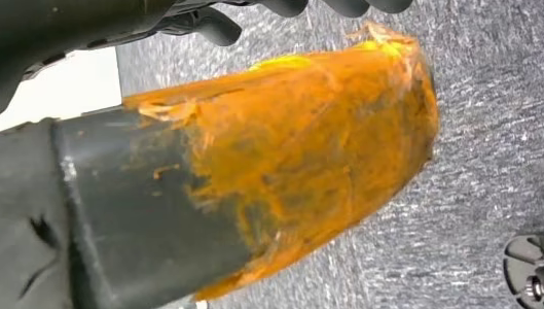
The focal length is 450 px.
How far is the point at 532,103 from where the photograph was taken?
0.545 metres

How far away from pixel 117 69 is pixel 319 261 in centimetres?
89.0

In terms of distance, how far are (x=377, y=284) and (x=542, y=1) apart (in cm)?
47.4

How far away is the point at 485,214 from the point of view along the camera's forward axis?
59.4 cm

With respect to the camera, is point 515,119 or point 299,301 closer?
point 515,119

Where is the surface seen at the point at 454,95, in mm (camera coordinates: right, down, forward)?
(260, -85, 619)

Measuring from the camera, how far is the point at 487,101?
585mm

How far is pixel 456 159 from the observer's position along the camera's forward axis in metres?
0.620

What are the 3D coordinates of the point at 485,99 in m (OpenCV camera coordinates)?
(0.291, -0.075, 0.587)

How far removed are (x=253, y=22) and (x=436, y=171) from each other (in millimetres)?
483

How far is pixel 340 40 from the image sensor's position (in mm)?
751

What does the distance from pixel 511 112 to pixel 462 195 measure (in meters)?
0.131

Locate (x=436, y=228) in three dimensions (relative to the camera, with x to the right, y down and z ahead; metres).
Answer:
(0.241, 0.107, 0.646)

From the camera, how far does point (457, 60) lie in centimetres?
61.3

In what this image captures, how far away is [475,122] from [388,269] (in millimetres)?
268

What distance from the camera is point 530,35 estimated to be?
0.543m

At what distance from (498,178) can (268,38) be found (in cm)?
50.1

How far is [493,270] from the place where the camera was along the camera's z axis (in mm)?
591

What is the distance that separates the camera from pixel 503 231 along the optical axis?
1.901ft
